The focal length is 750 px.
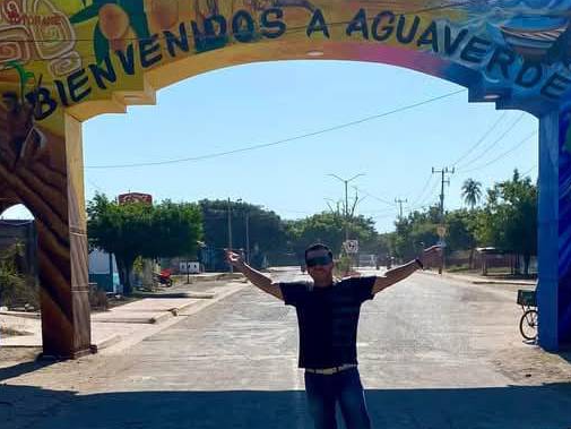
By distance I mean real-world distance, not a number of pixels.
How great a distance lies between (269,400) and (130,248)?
27.7 meters

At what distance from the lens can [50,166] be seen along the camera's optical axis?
563 inches

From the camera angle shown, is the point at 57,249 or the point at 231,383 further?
the point at 57,249

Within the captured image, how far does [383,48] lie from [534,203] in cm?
3672

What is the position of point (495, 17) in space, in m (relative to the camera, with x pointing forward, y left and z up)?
(14.15, -4.00, 3.74)

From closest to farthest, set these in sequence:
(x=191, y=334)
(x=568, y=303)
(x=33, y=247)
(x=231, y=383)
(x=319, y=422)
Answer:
(x=319, y=422) → (x=231, y=383) → (x=568, y=303) → (x=191, y=334) → (x=33, y=247)

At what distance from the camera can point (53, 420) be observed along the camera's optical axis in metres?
9.05

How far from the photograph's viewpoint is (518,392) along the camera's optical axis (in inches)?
412

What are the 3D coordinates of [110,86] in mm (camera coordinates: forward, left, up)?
(14387, 3317, 2422)

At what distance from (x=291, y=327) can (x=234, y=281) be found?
38.4 metres

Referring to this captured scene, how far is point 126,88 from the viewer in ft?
47.2

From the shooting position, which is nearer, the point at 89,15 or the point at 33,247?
the point at 89,15

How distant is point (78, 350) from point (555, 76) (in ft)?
34.3

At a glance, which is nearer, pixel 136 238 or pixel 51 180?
pixel 51 180

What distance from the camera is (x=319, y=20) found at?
14.3 m

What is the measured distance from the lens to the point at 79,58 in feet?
47.1

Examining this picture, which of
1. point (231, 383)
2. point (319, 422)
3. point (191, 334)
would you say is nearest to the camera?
point (319, 422)

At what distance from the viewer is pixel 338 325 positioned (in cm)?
505

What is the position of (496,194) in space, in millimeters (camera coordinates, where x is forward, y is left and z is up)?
(55774, -15845, 1524)

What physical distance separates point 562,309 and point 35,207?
10156mm

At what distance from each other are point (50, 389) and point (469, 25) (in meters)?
9.77

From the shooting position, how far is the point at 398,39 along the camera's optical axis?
46.7ft

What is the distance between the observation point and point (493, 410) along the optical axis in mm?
9114
